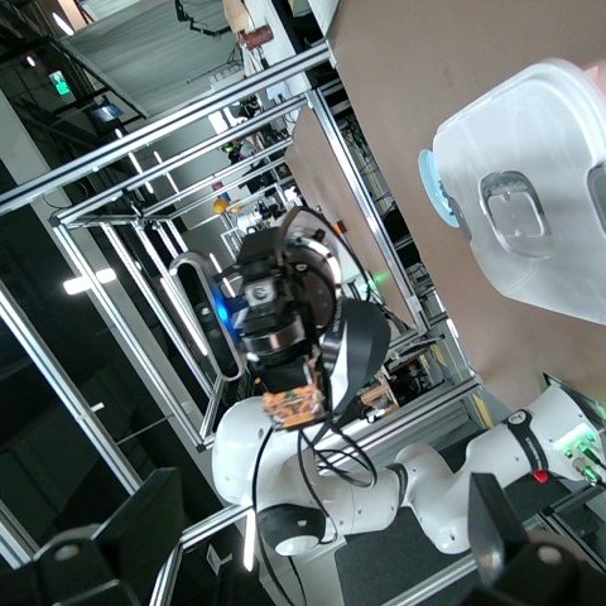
Suppose you drive the end effector forward by 60 cm. Would you still come up short of the white box at (x=561, y=202)? (Y/N) -> N
Move the jaws to point at the white box at (x=561, y=202): how far each way? -> right: 18.4 cm and up: 11.7 cm
Would you say the switch at (x=293, y=404) is less than 73 cm from the gripper's fingertips? (Y/N) -> Y
